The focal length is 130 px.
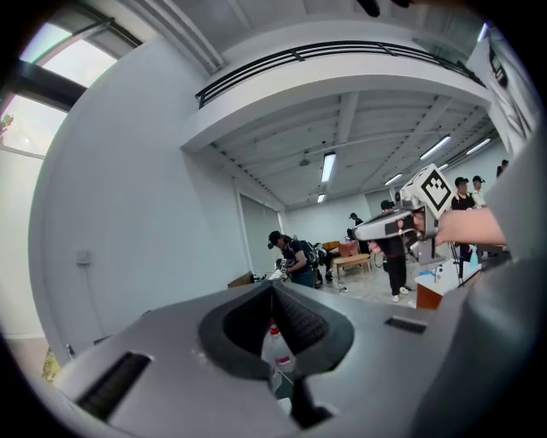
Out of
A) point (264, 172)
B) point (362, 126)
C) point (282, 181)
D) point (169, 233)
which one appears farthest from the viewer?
point (282, 181)

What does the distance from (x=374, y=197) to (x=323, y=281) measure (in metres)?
3.442

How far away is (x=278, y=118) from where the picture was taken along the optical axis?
136.5 centimetres

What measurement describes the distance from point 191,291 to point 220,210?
1.077m

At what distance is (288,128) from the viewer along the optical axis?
5.136 feet

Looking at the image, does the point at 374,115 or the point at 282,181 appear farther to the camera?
the point at 282,181

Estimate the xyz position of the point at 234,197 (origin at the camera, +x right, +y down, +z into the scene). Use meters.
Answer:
(-0.645, -0.370, 2.136)

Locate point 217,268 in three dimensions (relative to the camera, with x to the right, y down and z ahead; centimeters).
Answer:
(-63.9, 57.6, 138.3)

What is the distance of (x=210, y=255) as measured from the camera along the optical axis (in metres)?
1.337

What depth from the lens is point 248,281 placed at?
180.6cm

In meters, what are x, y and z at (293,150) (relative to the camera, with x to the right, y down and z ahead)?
(0.368, -1.195, 2.068)

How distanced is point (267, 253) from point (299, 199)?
2156 mm

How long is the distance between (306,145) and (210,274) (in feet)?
7.676

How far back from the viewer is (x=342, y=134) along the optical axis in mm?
1585

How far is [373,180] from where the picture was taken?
12.494 feet

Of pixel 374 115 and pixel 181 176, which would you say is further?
pixel 374 115

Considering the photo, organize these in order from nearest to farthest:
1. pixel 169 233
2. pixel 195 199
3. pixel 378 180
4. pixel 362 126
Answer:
pixel 169 233 → pixel 195 199 → pixel 362 126 → pixel 378 180

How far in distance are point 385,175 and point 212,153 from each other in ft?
17.233

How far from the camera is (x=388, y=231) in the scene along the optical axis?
16.7cm

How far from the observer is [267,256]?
3234 mm

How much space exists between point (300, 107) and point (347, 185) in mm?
3617

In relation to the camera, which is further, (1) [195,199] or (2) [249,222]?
(2) [249,222]

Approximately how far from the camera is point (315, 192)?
13.665ft
